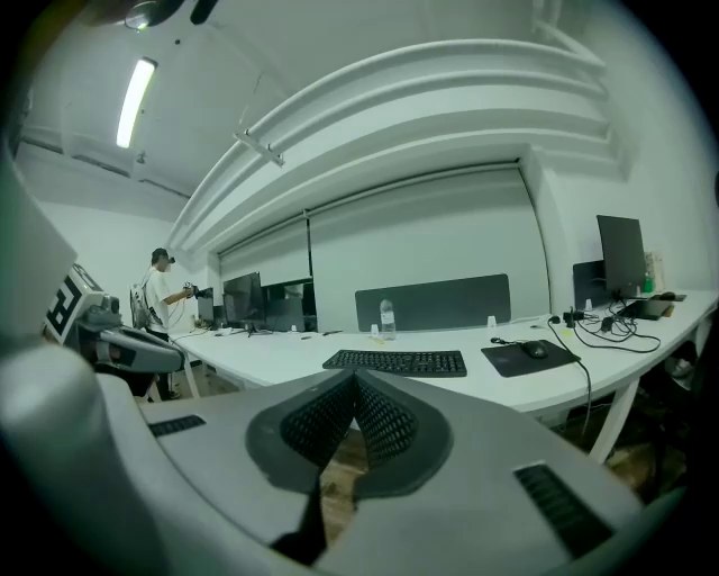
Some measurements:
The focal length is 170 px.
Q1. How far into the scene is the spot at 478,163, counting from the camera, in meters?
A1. 0.893 m

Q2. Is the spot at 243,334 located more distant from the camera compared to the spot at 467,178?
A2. yes

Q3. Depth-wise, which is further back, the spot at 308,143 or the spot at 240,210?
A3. the spot at 240,210

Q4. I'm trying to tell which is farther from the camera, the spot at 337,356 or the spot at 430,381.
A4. the spot at 337,356

